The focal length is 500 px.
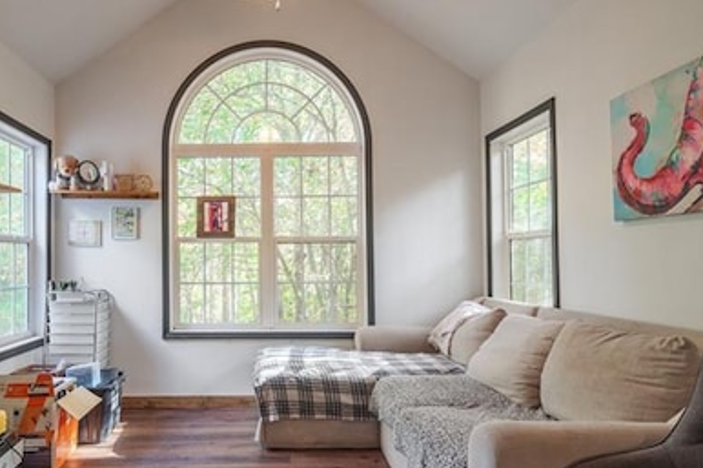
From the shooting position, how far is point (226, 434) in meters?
3.14

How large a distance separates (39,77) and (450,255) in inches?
134

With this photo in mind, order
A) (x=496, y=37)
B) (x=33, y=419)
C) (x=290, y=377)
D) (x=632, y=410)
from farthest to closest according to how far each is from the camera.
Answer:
(x=496, y=37)
(x=290, y=377)
(x=33, y=419)
(x=632, y=410)

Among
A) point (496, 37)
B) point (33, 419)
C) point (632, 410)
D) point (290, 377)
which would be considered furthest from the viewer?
point (496, 37)

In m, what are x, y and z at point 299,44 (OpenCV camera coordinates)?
(-0.44, -1.50, 4.00)

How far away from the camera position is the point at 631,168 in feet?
8.35

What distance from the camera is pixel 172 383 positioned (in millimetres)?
3656

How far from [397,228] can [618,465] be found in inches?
101

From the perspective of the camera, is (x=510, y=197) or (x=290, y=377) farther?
(x=510, y=197)

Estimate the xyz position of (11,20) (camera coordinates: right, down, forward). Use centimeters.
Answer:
(-206, -130, 275)

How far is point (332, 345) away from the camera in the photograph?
3922 mm

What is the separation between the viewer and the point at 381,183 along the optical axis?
406 centimetres

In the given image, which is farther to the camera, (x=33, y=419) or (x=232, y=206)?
(x=232, y=206)

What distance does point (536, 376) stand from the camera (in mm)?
2532

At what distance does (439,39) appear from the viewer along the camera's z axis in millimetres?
3962

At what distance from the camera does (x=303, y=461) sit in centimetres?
280

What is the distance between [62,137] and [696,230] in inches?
153

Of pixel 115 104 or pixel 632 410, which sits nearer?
pixel 632 410

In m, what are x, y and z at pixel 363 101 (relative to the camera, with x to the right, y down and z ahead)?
(0.06, -1.05, 4.09)

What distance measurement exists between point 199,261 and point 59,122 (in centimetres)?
155

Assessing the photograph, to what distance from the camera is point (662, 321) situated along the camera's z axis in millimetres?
2384

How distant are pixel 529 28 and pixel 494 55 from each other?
46cm

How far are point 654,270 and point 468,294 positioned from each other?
1774mm
